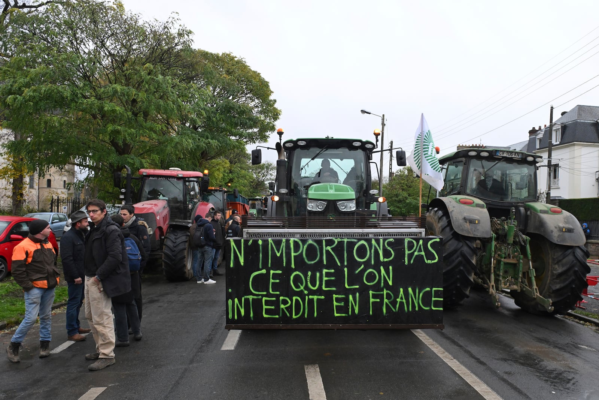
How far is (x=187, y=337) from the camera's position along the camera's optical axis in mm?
6195

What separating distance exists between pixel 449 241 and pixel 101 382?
516 centimetres

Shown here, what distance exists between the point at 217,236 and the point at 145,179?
2953 mm

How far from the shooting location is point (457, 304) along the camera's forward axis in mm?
7199

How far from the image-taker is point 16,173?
2103cm

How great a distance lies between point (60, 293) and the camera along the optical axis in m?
9.27

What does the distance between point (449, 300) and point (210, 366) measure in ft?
13.1

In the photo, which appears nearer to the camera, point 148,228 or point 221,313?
point 221,313

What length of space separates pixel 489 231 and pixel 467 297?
1.14 meters

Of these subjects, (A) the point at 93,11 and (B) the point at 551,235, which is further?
(A) the point at 93,11

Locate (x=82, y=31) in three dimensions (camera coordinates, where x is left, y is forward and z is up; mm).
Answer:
(6537, 13258, 5068)

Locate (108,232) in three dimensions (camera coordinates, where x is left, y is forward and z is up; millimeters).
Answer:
(2303, 5320, -393)

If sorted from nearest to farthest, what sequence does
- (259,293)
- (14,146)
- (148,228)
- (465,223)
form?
(259,293), (465,223), (148,228), (14,146)

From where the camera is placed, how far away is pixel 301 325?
5.10 m

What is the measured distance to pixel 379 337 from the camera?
6121 mm

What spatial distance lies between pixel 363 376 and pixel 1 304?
678 cm

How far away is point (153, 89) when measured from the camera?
43.0ft

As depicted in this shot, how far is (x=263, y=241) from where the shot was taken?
16.7ft

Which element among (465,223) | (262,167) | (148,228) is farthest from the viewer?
(262,167)

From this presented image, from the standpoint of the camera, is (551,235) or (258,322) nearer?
(258,322)

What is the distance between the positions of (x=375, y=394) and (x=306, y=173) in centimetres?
479

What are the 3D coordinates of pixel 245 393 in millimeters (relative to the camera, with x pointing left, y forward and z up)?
(525, 4273, -1877)

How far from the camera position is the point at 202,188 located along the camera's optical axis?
13305 mm
